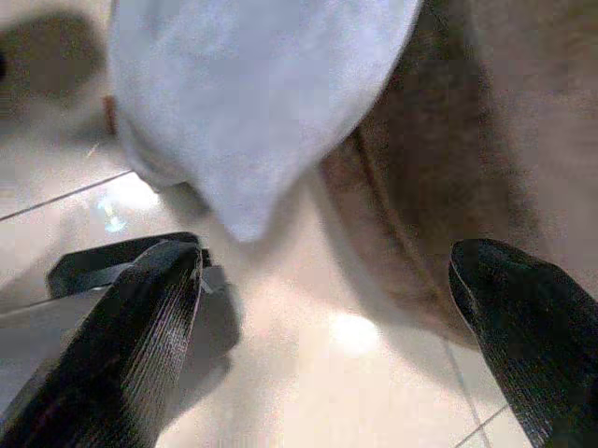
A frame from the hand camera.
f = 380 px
Prompt: If you stretched a string from the spot at pixel 467,384 straight to the spot at pixel 251,168, how long would it be? (Unit: inches)
Response: It comes to 24.6 inches.

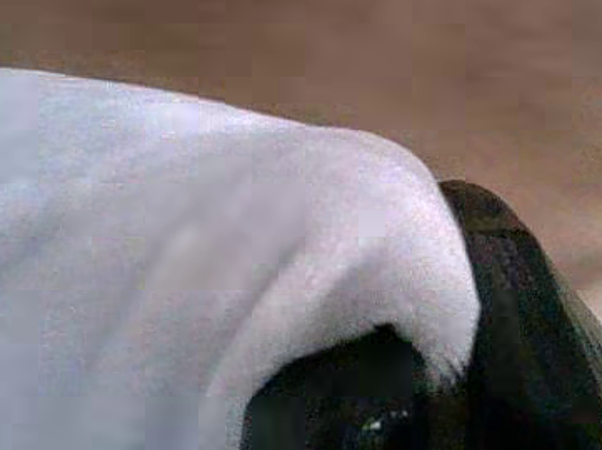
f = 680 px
Prompt: If you stretched a string from the spot at pixel 489,170 straight to the spot at pixel 280,202, how long would it be? (Unit: inches)
Response: It comes to 8.3 inches.

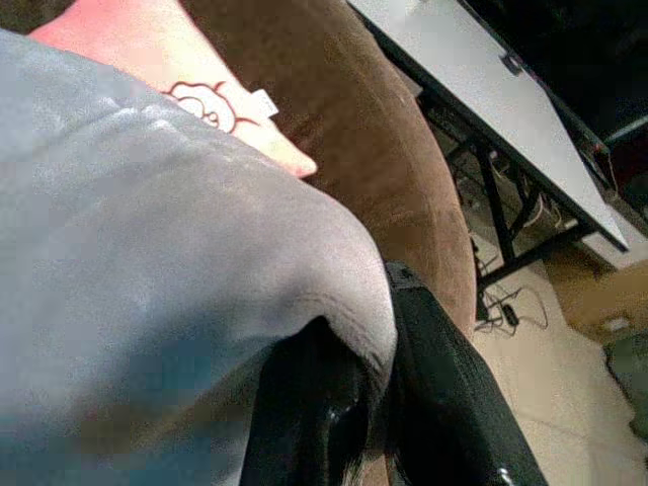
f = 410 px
Prompt: If you stretched a string from the spot at pixel 266,270 straight to the spot at pixel 106,328, how long would it be? (Unit: inches)
Response: It comes to 1.5 inches.

